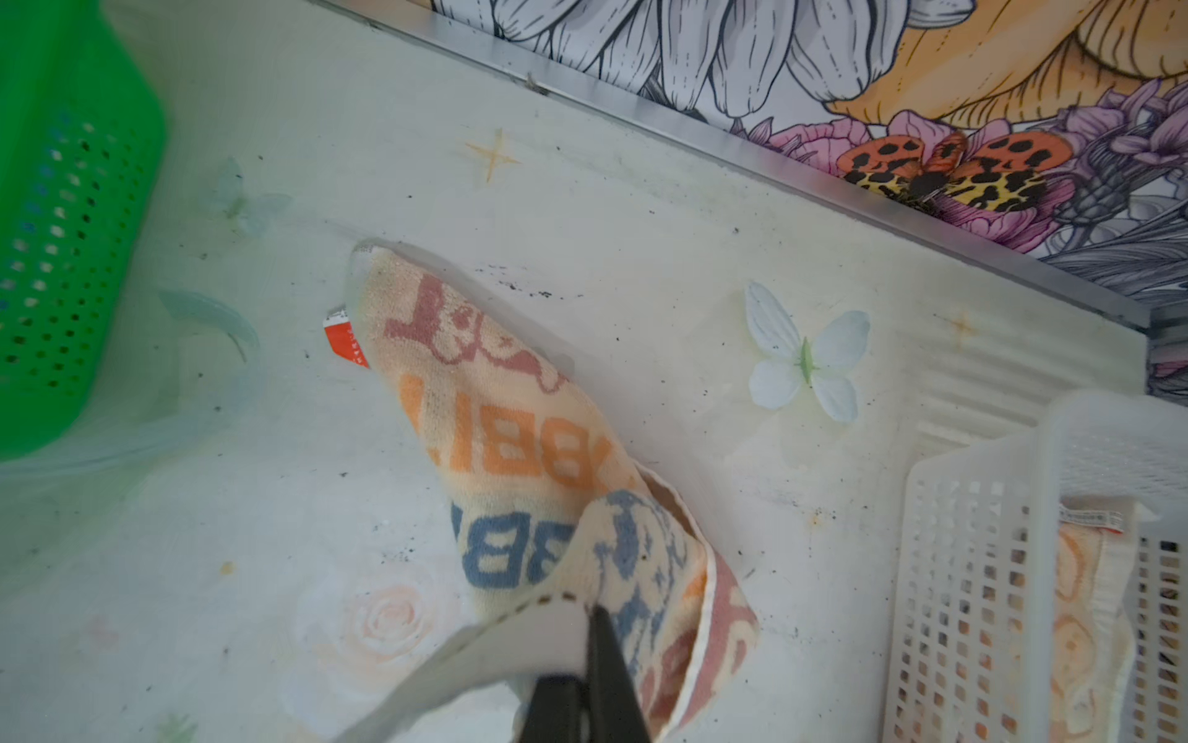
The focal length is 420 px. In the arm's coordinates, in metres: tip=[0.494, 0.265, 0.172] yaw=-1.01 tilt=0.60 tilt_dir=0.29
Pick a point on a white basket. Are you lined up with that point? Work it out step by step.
White basket: pixel (959, 605)
Spot straight below the gripper: (533, 518)
Error right in the image: about 0.239 m
Error up in the image: about -0.048 m
Image right, in the arm's axes = (cos(yaw), sin(yaw)) = (cos(-1.01), sin(-1.01)) = (0.532, -0.847)
Image up, in the arm's axes = (-sin(yaw), cos(yaw)) = (0.847, 0.532)
Move = error right * image right + error up * image up = 0.239 * (0.532, -0.847) + (-0.048) * (0.847, 0.532) = (0.086, -0.228) m
Goal = tip + move = (0.494, 0.265) + (0.086, -0.228) = (0.580, 0.037) m
Distance to move = sqrt(0.086^2 + (-0.228)^2) = 0.244 m
Lined up (within 0.02 m)? 0.244 >= 0.02, so no
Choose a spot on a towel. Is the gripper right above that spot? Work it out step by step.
Towel: pixel (497, 431)
Spot straight below the gripper: (533, 518)
Error right in the image: about -0.020 m
Error up in the image: about 0.045 m
Image right, in the arm's axes = (cos(yaw), sin(yaw)) = (cos(-1.01), sin(-1.01)) = (0.532, -0.847)
Image up, in the arm's axes = (-sin(yaw), cos(yaw)) = (0.847, 0.532)
Move = error right * image right + error up * image up = -0.020 * (0.532, -0.847) + 0.045 * (0.847, 0.532) = (0.027, 0.041) m
Goal = tip + move = (0.494, 0.265) + (0.027, 0.041) = (0.521, 0.306) m
Distance to move = sqrt(0.027^2 + 0.041^2) = 0.049 m
Lined up (within 0.02 m)? 0.049 >= 0.02, so no
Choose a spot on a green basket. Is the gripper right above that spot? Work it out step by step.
Green basket: pixel (88, 158)
Spot straight below the gripper: (533, 518)
Error right in the image: about -0.194 m
Error up in the image: about 0.155 m
Image right, in the arm's axes = (cos(yaw), sin(yaw)) = (cos(-1.01), sin(-1.01)) = (0.532, -0.847)
Image up, in the arm's axes = (-sin(yaw), cos(yaw)) = (0.847, 0.532)
Move = error right * image right + error up * image up = -0.194 * (0.532, -0.847) + 0.155 * (0.847, 0.532) = (0.028, 0.247) m
Goal = tip + move = (0.494, 0.265) + (0.028, 0.247) = (0.522, 0.512) m
Distance to move = sqrt(0.028^2 + 0.247^2) = 0.249 m
Lined up (within 0.02 m)? 0.249 >= 0.02, so no
